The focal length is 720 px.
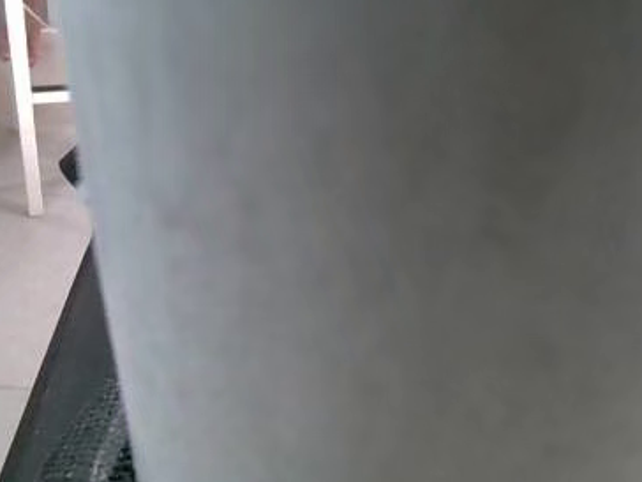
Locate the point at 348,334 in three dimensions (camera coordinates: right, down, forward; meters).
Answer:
(0.002, 0.007, 0.052)

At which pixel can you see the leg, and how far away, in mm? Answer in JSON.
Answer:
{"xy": [443, 205], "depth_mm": 47}

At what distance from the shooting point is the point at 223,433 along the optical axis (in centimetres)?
5.9

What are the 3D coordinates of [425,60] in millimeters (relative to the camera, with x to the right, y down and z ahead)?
(6, -11, 43)

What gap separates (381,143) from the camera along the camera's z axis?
46 mm

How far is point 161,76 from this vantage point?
4.9 centimetres

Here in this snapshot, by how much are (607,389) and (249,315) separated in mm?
27

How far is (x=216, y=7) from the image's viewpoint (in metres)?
0.045

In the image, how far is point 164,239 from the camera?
5.4 cm

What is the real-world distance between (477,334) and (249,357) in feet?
0.056

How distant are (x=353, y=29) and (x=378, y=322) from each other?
0.067 ft

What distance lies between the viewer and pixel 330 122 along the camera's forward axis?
0.046 metres

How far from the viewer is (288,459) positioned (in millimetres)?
58

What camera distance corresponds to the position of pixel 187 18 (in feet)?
0.151

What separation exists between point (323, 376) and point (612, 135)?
0.026 m
